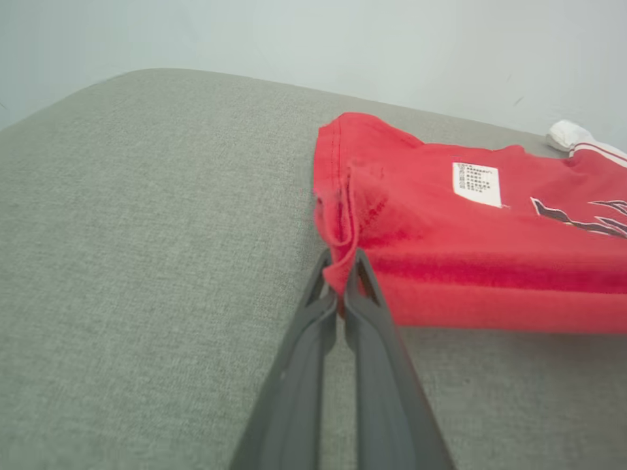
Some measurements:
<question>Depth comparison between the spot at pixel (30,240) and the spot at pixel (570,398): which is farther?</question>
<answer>The spot at pixel (30,240).</answer>
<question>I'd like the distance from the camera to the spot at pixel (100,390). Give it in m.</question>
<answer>0.132 metres.</answer>
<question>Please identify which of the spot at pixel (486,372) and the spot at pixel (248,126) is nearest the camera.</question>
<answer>The spot at pixel (486,372).</answer>
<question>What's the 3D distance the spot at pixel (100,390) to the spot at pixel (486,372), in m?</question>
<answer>0.174 metres.</answer>
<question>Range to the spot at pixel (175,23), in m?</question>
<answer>0.562 metres.</answer>
